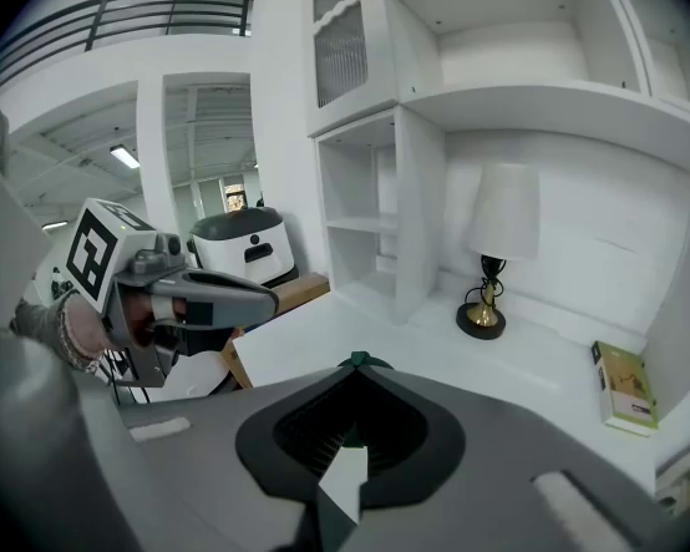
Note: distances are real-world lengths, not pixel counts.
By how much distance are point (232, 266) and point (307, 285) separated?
411 mm

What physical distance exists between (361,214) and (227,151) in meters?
4.993

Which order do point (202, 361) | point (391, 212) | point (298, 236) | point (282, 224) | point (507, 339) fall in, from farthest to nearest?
point (298, 236), point (282, 224), point (202, 361), point (391, 212), point (507, 339)

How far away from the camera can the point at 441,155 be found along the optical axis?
0.404 meters

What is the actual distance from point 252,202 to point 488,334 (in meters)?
6.405

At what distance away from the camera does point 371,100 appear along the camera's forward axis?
28.3cm

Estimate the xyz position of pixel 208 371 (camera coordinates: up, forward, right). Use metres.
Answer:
(-0.511, 0.838, -0.740)

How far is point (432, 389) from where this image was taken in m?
0.067

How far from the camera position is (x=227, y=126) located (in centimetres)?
251.0

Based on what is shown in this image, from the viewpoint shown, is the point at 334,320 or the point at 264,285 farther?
the point at 264,285

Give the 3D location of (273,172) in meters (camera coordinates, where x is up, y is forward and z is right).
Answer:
(0.772, 1.277, -0.546)

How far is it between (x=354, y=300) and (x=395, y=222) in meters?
0.276

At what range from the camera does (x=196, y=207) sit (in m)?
4.498

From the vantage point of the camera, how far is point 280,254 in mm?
1114

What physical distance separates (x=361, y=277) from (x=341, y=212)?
267 millimetres

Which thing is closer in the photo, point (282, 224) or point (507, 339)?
point (507, 339)

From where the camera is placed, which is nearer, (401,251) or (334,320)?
(401,251)

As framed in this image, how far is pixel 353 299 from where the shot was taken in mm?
607

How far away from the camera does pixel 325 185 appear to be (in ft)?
1.704

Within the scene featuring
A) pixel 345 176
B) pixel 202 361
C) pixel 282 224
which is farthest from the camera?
pixel 282 224

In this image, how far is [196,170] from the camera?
3993 mm

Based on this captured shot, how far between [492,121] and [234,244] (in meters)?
1.104

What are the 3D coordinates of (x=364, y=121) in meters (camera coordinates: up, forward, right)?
(0.328, 0.332, 0.036)
